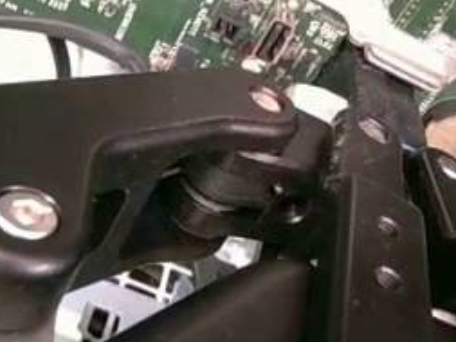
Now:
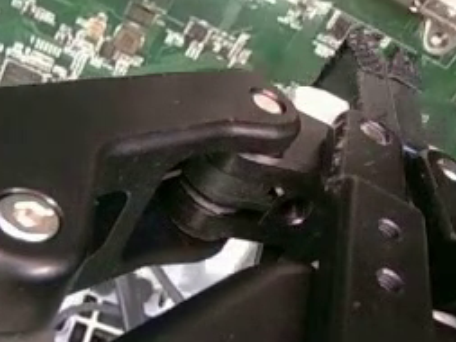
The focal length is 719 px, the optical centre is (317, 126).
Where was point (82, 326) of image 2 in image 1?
hidden
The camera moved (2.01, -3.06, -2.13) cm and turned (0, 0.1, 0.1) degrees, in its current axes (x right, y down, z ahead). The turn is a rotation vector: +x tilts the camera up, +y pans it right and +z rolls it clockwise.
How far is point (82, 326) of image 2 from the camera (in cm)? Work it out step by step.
Same point in image 1: hidden, so can't triangulate
Depth by eye ≈ 25.5 cm
